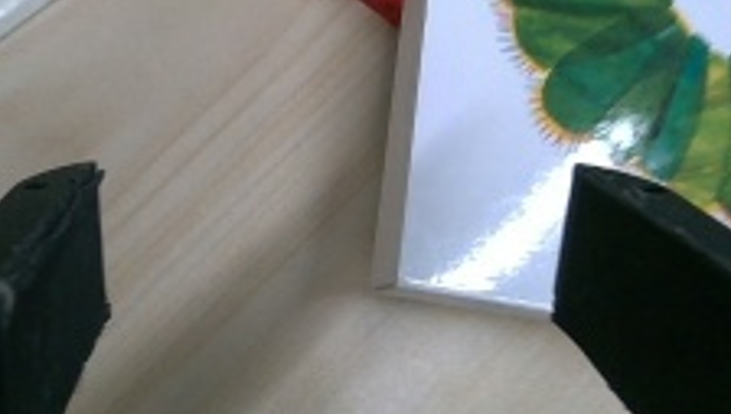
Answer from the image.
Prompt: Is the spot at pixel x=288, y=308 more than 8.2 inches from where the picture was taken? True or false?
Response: false

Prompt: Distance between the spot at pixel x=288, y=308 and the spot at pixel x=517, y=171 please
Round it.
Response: 2 inches

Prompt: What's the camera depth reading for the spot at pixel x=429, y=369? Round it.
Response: 6 inches

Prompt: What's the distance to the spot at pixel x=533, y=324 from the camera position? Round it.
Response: 7 inches

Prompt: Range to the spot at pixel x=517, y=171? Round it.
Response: 6 inches

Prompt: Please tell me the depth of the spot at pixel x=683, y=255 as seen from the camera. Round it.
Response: 3 inches

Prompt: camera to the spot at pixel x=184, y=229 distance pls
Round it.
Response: 6 inches

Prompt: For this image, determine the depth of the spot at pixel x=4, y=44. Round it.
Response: 6 inches

